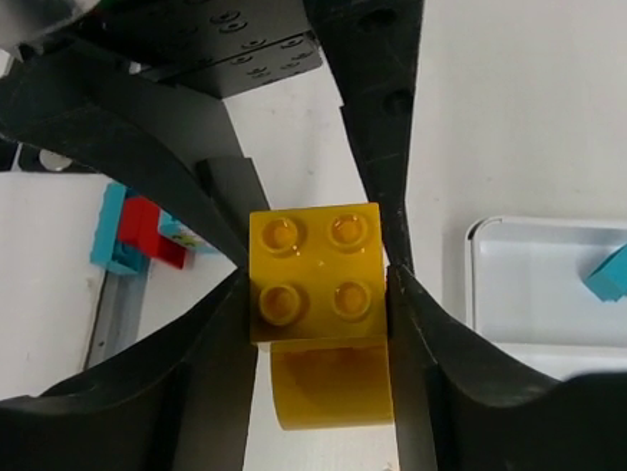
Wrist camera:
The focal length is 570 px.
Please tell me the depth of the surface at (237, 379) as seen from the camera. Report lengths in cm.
around 11.4 centimetres

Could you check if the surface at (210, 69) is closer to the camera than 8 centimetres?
no

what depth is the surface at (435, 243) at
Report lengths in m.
around 0.418 metres

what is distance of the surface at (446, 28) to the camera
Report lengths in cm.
around 48.3 centimetres

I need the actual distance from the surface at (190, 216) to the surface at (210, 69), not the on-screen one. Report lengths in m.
around 0.041 metres

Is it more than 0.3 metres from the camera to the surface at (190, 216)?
no

